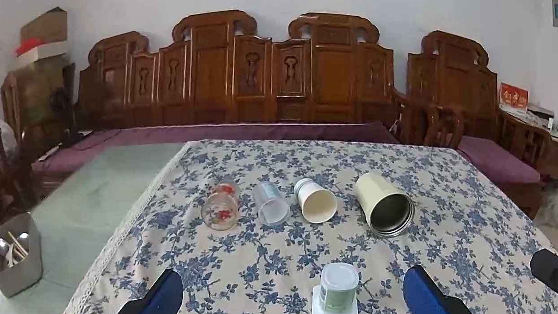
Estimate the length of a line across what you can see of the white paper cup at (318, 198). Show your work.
Actual span ≈ 6.7 cm
Endpoints: (299, 205), (332, 193)
Span in the image = √((332 - 299)² + (205 - 193)²) = 35 px
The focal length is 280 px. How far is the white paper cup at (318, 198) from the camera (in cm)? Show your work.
Depth = focal length · actual span / span in the image = 280 · 6.7 / 35 = 53.6 cm
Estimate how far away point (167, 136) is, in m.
1.332
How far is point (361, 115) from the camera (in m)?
1.505
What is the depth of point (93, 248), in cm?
42.9
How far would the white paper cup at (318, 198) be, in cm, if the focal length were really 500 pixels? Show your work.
Depth = focal length · actual span / span in the image = 500 · 6.7 / 35 = 95.7 cm
